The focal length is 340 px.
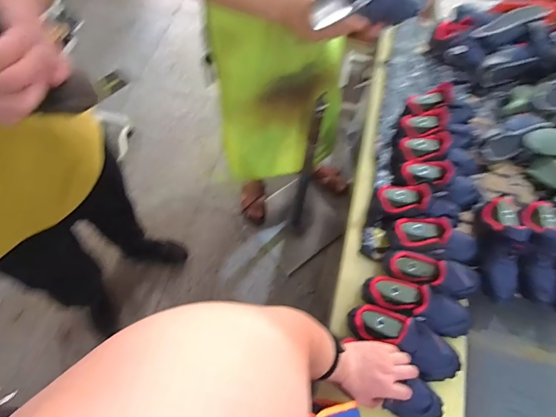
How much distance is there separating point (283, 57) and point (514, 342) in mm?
796

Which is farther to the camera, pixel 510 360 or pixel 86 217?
pixel 86 217

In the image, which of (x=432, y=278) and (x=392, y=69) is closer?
(x=432, y=278)

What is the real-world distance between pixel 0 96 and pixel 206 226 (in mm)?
1242

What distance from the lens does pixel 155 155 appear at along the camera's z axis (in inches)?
65.76

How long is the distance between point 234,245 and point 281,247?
20.8 centimetres

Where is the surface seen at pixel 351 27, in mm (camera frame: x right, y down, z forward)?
(137, -338, 635)

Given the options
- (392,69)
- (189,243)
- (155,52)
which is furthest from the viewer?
(155,52)

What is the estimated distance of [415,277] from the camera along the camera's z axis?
2.122ft

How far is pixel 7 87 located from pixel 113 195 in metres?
0.782

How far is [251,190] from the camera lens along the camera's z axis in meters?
1.596

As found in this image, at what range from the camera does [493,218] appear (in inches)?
28.01

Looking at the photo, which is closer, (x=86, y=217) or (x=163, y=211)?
(x=86, y=217)

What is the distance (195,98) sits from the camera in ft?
6.268

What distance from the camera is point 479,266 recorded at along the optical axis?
71.8 cm

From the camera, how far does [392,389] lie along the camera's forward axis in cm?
54.3

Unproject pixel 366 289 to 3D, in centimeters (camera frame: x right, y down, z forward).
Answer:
(17.4, 15.9, 67.0)

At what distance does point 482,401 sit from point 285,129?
2.839 ft

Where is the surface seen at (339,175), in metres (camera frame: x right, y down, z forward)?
(0.298, -0.160, 1.640)

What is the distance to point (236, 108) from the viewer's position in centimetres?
92.7

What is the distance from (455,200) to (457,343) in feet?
0.976

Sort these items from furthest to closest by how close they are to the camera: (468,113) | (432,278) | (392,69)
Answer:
(392,69)
(468,113)
(432,278)

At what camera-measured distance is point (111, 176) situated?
1004 mm
